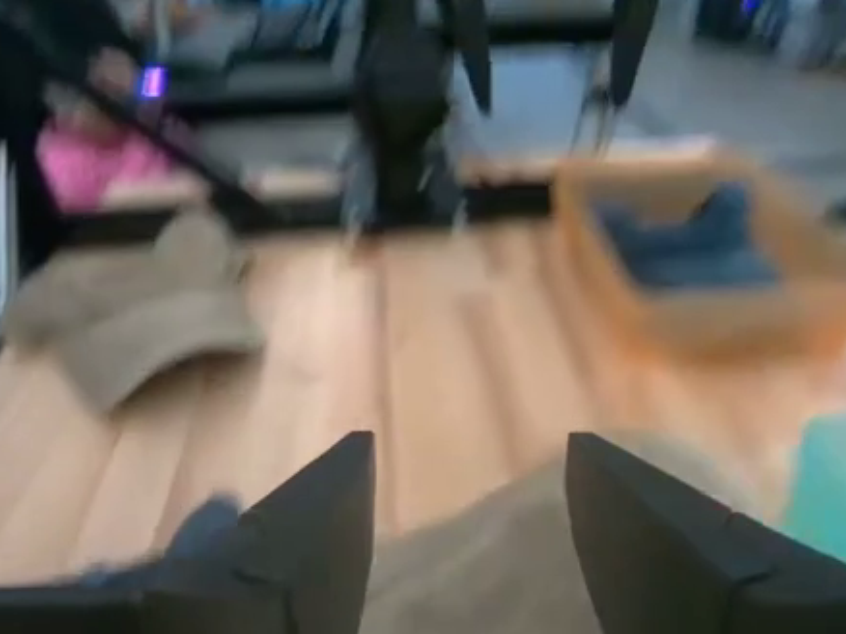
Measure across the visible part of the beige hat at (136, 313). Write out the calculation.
True size ~ 15.8 cm
Edge pixels: (55, 347), (243, 270)
Apparent size = sqrt((243 - 55)**2 + (347 - 270)**2) = 203 px
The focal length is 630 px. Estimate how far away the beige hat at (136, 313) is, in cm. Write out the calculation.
Distance from the camera = focal length * true size / apparent size = 630 * 15.8 / 203 = 49.0 cm
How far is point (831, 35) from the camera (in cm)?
382.3
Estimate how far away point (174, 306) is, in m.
0.455
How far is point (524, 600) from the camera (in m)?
0.284
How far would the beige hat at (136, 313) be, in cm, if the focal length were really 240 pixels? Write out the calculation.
Distance from the camera = focal length * true size / apparent size = 240 * 15.8 / 203 = 18.7 cm
